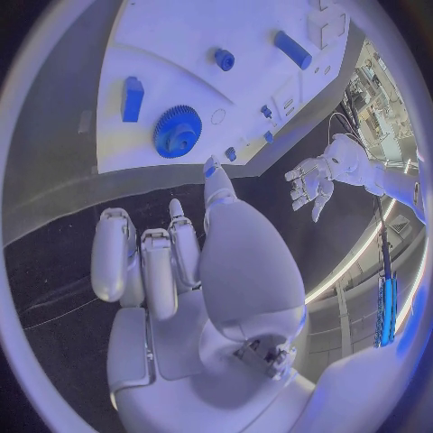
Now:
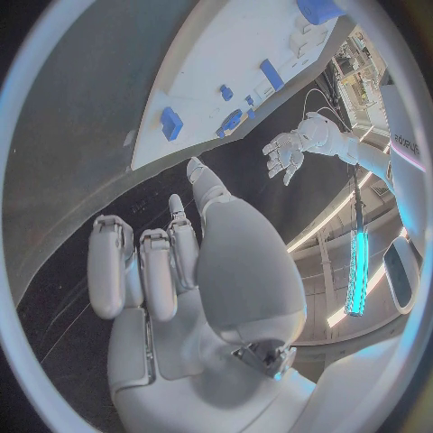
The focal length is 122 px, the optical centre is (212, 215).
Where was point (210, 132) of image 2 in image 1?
[217, 150]
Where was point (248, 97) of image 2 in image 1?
[264, 108]
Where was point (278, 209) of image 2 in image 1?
[296, 258]
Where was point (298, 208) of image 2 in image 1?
[317, 257]
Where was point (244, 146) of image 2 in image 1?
[262, 187]
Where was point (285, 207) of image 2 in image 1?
[304, 255]
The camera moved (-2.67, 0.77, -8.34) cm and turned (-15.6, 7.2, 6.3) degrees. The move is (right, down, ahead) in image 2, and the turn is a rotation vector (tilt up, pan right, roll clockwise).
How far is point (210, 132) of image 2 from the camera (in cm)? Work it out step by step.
Match in image 1: (217, 150)
Lens distortion: too large to triangulate
Depth ~ 26.6 cm
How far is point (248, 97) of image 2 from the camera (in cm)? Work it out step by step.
Match in image 1: (264, 108)
Lens distortion: too large to triangulate
Depth ~ 21.1 cm
